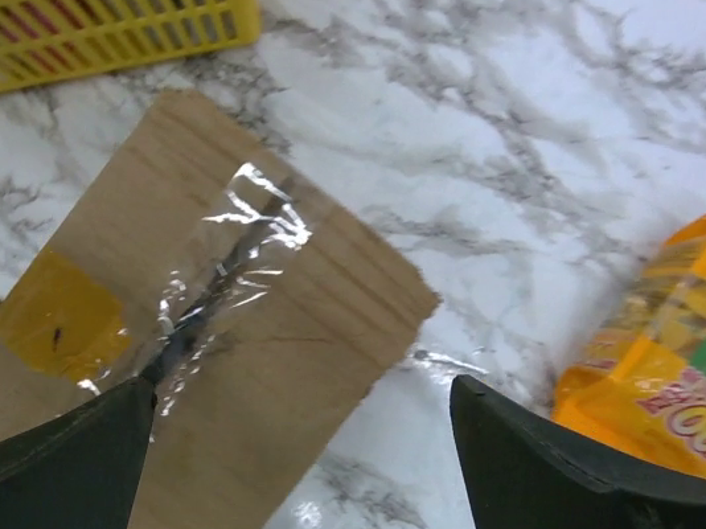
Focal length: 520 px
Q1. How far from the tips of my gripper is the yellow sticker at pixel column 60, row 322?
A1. 14.1 cm away.

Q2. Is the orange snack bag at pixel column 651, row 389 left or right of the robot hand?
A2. Should be right.

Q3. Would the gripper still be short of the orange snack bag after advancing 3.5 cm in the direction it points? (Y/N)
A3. Y.

